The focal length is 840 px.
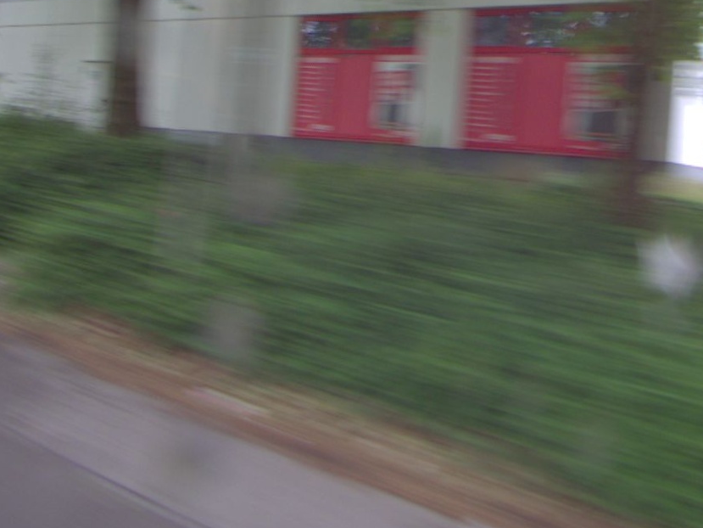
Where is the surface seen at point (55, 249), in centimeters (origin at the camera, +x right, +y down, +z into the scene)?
(-224, -13, 717)

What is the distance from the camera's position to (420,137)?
1601 centimetres

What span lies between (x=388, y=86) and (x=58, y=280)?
1114 centimetres

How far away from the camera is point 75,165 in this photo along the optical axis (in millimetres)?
9388

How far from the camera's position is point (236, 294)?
5501 mm

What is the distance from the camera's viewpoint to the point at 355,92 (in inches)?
683

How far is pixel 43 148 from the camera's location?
997 centimetres

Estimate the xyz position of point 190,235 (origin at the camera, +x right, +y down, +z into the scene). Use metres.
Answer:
(-1.14, -0.21, 6.53)

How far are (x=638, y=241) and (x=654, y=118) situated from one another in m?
0.98

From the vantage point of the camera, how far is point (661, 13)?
19.5ft

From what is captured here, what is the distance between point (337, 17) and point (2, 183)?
407 inches

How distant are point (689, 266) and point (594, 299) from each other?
1.08m

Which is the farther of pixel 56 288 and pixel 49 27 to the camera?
pixel 49 27

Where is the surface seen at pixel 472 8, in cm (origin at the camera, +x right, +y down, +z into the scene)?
(223, -455, 1514)

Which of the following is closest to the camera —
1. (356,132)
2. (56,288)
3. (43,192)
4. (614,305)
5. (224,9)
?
(614,305)

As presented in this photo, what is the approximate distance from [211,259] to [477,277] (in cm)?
200

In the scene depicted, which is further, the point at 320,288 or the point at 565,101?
the point at 565,101

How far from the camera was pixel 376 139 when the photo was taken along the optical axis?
1694 cm

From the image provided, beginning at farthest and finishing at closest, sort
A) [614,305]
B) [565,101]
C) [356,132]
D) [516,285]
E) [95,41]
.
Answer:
[95,41] > [356,132] > [565,101] > [516,285] > [614,305]

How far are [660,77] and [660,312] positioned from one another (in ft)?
7.71

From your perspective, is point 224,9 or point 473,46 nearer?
point 473,46

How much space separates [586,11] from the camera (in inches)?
451

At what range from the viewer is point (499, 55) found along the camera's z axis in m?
14.9
